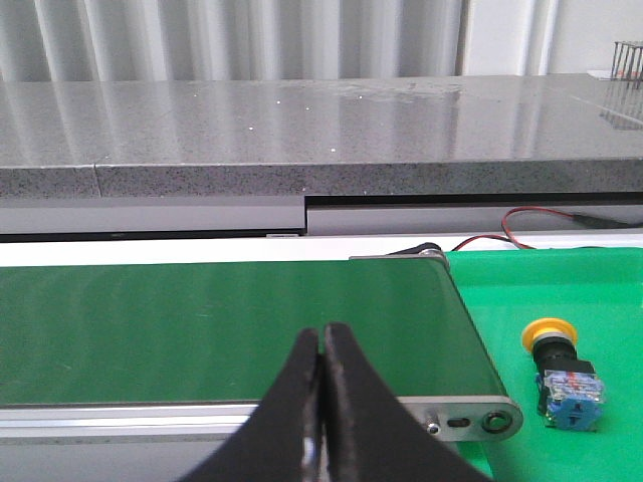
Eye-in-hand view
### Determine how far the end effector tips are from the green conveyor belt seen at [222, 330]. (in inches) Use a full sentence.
Measured from the fingertips, the green conveyor belt seen at [222, 330] is 8.5 inches away.

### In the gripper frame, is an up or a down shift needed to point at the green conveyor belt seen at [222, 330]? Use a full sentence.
In the end effector's frame, the vertical direction toward the green conveyor belt seen at [222, 330] is down.

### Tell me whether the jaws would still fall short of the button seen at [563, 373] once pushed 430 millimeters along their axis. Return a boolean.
false

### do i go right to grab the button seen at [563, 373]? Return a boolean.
true

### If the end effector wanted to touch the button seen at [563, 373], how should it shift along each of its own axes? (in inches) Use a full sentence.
The TCP reaches the button seen at [563, 373] after a tool-frame translation of 6.1 inches to the right, 5.2 inches down and 6.9 inches forward.

